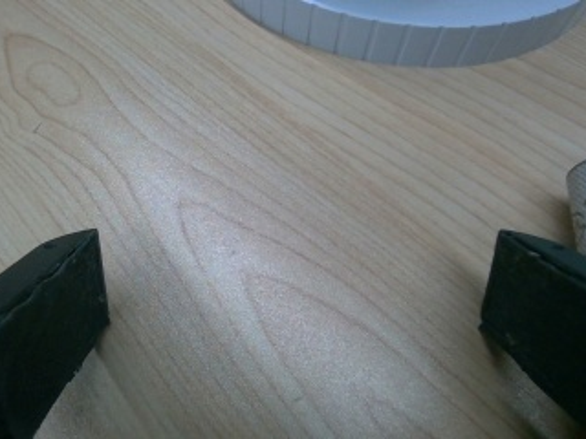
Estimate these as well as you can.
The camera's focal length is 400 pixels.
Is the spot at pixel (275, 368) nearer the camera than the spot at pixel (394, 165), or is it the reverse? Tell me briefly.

It's the spot at pixel (275, 368).

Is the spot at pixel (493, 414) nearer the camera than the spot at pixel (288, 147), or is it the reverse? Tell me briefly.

It's the spot at pixel (493, 414).

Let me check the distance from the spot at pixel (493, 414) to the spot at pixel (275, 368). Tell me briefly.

Around 4.8 centimetres, point to point.

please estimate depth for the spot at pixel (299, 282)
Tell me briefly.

Close to 9.9 centimetres.

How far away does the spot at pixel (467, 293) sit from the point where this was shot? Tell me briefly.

The camera is 10.1 centimetres from the spot at pixel (467, 293).

